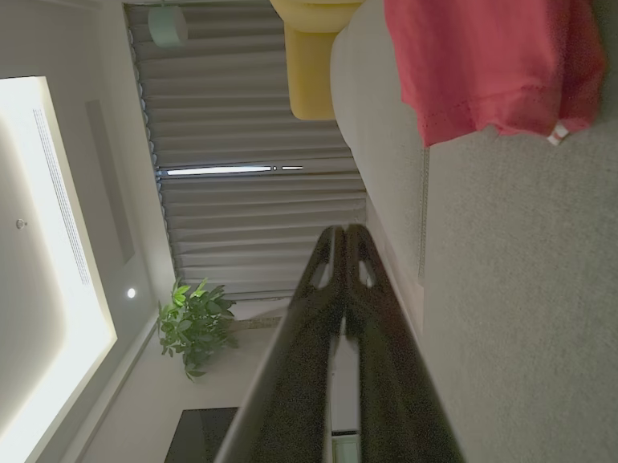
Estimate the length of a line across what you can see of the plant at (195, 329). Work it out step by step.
Physical span: about 56.5 cm
Opposite edges: (160, 333), (228, 327)
Span in pixels = sqrt((228 - 160)^2 + (333 - 327)^2) = 68 px
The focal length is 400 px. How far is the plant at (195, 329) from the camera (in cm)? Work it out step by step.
Distance from the camera = focal length * physical span / span in pixels = 400 * 56.5 / 68 = 332.4 cm
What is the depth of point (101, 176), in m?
3.356
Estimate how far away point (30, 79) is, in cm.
254.4
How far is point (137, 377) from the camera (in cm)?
329.8
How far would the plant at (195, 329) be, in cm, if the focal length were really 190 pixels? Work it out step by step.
Distance from the camera = focal length * physical span / span in pixels = 190 * 56.5 / 68 = 157.9 cm
